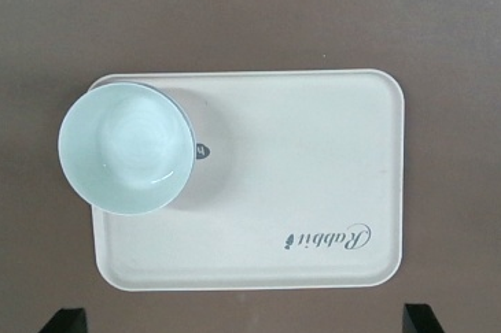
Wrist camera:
Q1. Need the left-right offset of the tray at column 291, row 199 wrt the fingertips. Write numbers in words.
A1. Right: twenty millimetres.

Q2. How far forward along the approach axis does the light blue cup at column 126, row 140 sit relative to the gripper's fingertips? Write numbers in words.
A2. Three hundred forty-two millimetres.

Q3. How much up-down offset separates the light blue cup at column 126, row 140 from the TCP's approach line in the tool frame? Write numbers in words.
A3. Up: nine millimetres.

Q4. After going 200 millimetres forward, am I still short of the tray? Write 1 for yes and 0 for no.
A4. 1

Q5. gripper has to go left to reach the light blue cup at column 126, row 140? Write 1 for yes and 0 for no.
A5. 1

